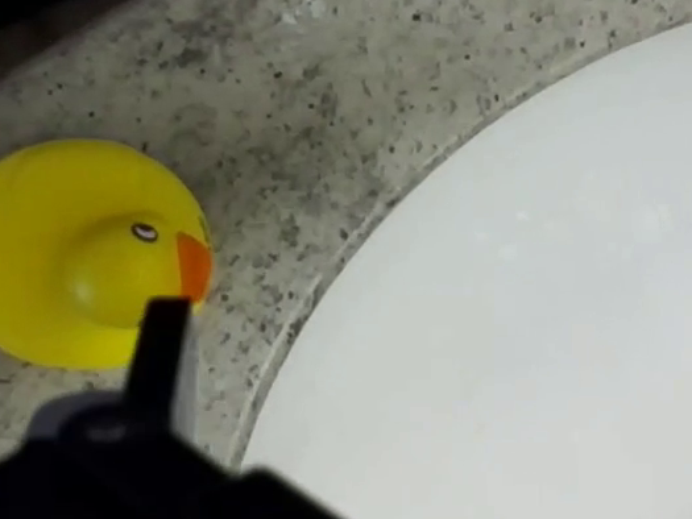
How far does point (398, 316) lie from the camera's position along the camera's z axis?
0.35 m

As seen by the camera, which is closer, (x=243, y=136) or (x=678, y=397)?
(x=243, y=136)

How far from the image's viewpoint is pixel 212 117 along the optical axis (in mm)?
327

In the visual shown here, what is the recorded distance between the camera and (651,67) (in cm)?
34.9

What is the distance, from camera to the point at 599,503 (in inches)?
15.20

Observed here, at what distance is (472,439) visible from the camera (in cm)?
36.7

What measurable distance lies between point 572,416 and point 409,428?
0.212 feet

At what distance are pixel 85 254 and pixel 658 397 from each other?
9.01 inches

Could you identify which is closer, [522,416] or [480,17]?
[480,17]

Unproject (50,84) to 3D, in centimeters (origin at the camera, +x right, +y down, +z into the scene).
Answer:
(-10.0, -5.9, 31.8)

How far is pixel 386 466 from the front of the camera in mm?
359

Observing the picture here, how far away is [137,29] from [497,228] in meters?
0.14

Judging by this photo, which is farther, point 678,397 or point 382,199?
point 678,397

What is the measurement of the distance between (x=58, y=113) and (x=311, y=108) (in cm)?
8.6

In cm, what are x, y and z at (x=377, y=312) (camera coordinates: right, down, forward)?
(1.1, 1.9, 34.6)

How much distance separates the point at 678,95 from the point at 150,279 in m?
0.20

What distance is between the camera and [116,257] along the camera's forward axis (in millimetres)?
269

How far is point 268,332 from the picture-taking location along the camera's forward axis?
335mm

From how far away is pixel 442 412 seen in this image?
361mm

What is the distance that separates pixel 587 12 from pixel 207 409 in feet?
0.62

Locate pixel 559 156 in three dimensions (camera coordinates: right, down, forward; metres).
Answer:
(0.075, -0.037, 0.350)
